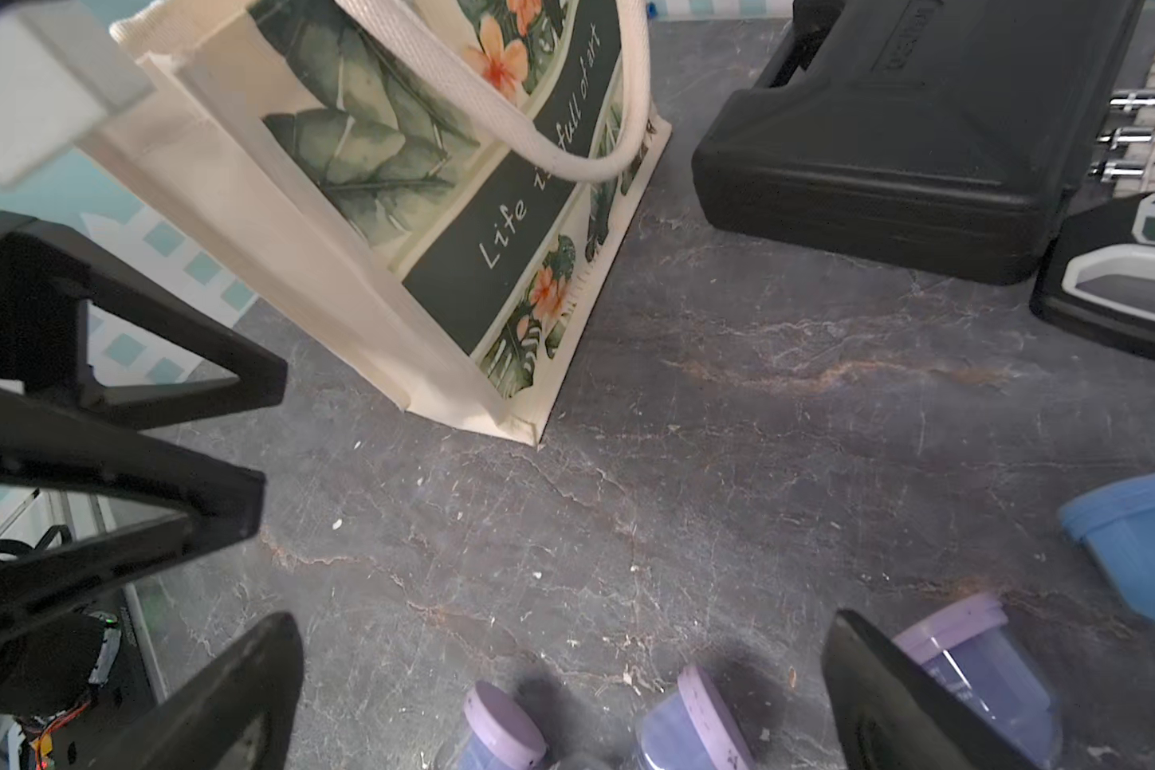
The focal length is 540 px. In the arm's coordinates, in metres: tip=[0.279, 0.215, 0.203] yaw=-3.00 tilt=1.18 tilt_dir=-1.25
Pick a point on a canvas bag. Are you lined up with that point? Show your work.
Canvas bag: pixel (335, 120)
Spot straight below the gripper: (722, 741)
Error right in the picture: about -0.090 m
Error up in the picture: about 0.178 m
Picture right, in the arm's axes = (cos(yaw), sin(yaw)) = (cos(-3.00), sin(-3.00)) = (-0.990, -0.141)
Picture up, in the arm's axes = (-sin(yaw), cos(yaw)) = (0.141, -0.990)
Move = error right * picture right + error up * picture up = -0.090 * (-0.990, -0.141) + 0.178 * (0.141, -0.990) = (0.114, -0.164) m
Goal = tip + move = (0.279, 0.215) + (0.114, -0.164) = (0.393, 0.051) m
Length of the move = sqrt(0.114^2 + (-0.164)^2) = 0.200 m
Lined up (within 0.02 m)? 0.200 >= 0.02, so no
